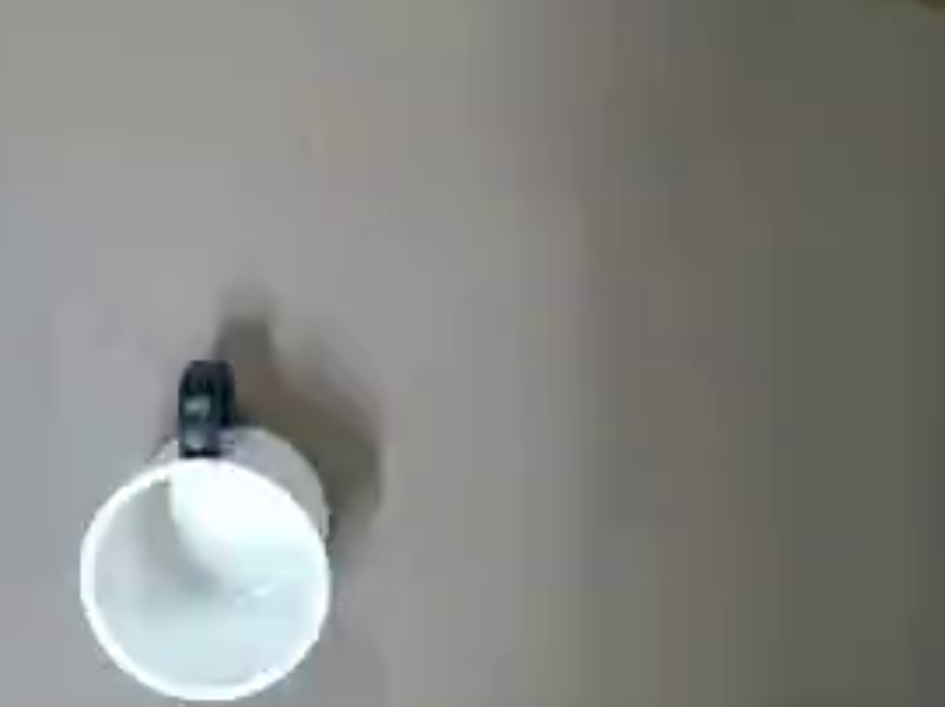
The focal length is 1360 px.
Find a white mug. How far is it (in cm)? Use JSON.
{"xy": [211, 551], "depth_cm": 60.4}
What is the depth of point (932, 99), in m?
0.568
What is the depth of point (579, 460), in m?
0.595
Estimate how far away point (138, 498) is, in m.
0.588
